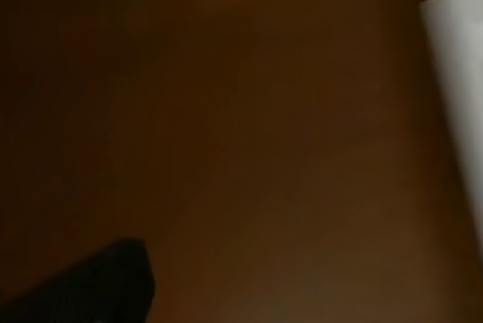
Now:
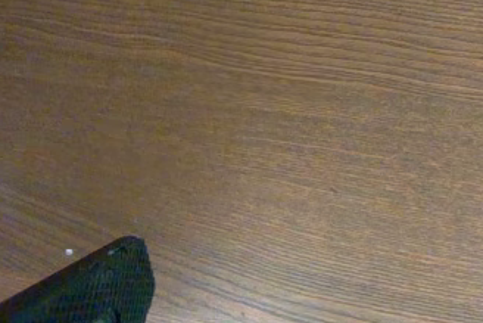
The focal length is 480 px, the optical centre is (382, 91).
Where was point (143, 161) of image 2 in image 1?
hidden
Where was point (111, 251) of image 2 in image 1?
on the gripper
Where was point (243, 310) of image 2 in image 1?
out of view
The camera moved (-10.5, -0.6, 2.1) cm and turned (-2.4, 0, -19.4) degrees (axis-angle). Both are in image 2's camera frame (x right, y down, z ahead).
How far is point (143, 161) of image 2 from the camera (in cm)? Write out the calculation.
Match in image 1: hidden, so can't triangulate
Estimated depth ≈ 34.6 cm
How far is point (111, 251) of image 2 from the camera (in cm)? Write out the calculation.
Match in image 1: it moves with the camera, so can't triangulate
Estimated depth ≈ 8.4 cm
